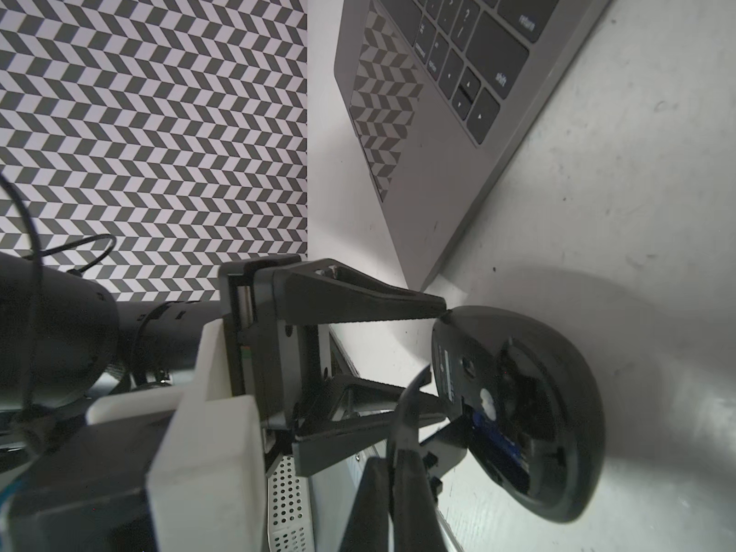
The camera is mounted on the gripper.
The spot at pixel <226, 109> is at a depth of 52.1 cm.
The depth at the spot at pixel <450, 416> is 14.1 cm.
The spot at pixel <508, 446> has a depth from the camera of 10.8 cm.
